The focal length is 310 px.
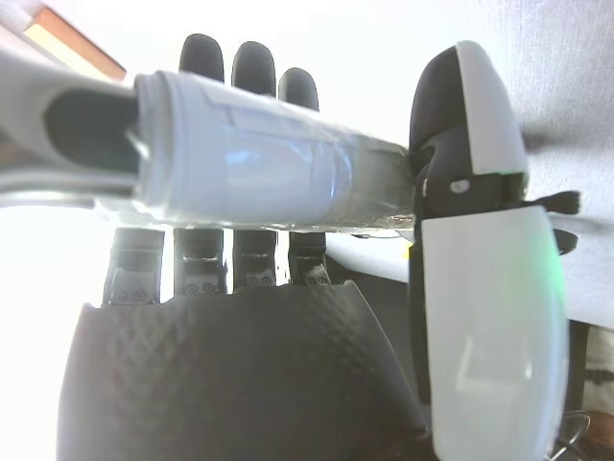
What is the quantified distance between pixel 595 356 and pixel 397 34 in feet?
4.091

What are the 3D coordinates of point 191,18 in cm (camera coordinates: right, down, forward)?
(-7.1, -13.8, 17.8)

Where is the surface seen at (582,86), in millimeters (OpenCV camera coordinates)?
(125, -73, 131)

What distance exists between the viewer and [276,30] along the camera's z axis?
164 millimetres

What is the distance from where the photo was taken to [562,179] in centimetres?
19.2

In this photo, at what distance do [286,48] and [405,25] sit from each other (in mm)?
71

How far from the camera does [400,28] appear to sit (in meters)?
0.138

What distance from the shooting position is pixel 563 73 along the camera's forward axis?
0.422ft

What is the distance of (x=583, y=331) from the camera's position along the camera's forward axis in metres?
0.882

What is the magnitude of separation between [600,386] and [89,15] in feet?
4.822

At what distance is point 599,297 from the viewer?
367mm

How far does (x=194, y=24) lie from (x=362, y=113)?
4.67 inches

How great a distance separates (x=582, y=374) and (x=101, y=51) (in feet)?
4.363

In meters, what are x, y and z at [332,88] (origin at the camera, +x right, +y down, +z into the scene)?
(0.015, -0.100, 0.192)

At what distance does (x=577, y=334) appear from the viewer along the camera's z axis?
0.872m

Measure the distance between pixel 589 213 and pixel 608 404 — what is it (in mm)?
1200

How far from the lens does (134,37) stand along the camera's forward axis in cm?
20.9

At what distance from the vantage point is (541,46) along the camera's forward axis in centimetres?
12.1
